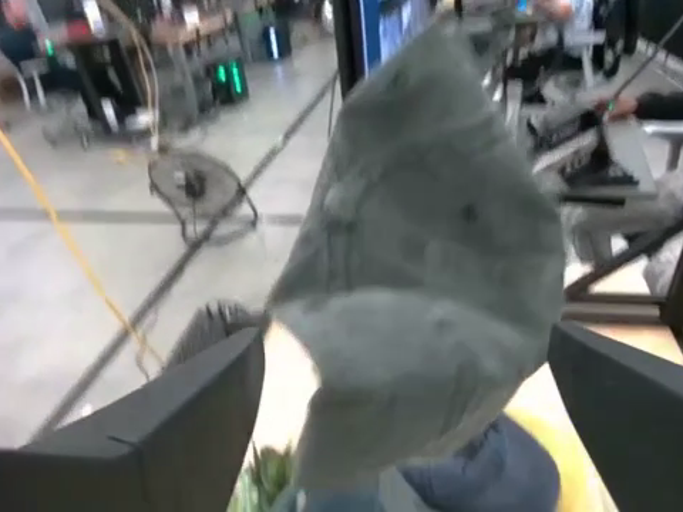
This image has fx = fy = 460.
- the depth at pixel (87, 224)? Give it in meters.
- 3.342m.
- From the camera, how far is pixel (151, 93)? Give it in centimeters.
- Roughly 475.7cm from the viewpoint.
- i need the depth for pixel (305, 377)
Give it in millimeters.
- Estimated at 789mm.
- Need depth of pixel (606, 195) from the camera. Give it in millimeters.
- Looks like 1085mm.
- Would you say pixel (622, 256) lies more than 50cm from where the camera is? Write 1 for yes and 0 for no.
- 1
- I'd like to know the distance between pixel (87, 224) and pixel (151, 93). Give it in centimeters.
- Roughly 201.4cm.
